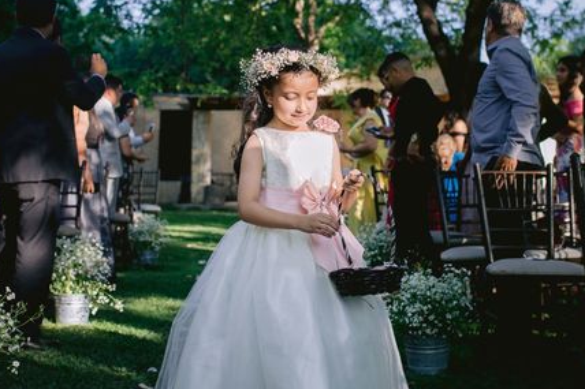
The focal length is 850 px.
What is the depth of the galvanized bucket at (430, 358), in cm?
516.8
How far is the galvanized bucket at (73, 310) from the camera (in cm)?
667.6
